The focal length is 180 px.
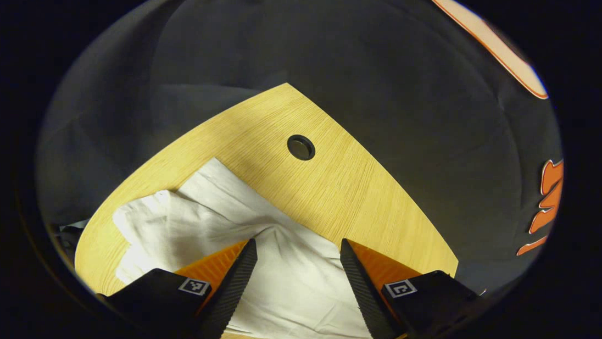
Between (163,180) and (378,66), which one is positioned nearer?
(163,180)

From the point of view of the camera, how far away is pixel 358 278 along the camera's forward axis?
0.287ft

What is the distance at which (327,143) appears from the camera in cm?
34.3

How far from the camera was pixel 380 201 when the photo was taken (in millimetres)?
351

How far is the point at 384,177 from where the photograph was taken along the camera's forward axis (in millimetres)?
382

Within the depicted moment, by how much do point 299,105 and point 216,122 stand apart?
0.588 ft

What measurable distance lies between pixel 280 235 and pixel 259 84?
0.349 metres

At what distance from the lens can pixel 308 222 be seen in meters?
0.255

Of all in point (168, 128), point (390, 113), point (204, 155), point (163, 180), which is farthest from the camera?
point (168, 128)

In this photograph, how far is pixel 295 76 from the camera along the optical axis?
32.8 centimetres

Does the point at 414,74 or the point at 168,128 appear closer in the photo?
the point at 414,74

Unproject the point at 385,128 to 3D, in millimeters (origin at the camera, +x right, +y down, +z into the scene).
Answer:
(169, -93, 316)

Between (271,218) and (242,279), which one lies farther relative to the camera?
(271,218)

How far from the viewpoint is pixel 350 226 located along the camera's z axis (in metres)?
0.289

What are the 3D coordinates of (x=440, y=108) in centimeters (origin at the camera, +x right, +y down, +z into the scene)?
(23.6, -11.8, 21.1)

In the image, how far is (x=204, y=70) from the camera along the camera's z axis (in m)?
0.275

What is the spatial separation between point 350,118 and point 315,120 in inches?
2.90

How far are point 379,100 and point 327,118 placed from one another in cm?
12.8

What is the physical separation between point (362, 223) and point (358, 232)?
21 millimetres

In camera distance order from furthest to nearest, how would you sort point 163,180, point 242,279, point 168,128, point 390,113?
point 168,128
point 390,113
point 163,180
point 242,279

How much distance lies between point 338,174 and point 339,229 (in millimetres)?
114

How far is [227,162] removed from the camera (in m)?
0.234

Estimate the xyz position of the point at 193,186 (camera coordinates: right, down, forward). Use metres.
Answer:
(-0.135, 0.024, 0.190)
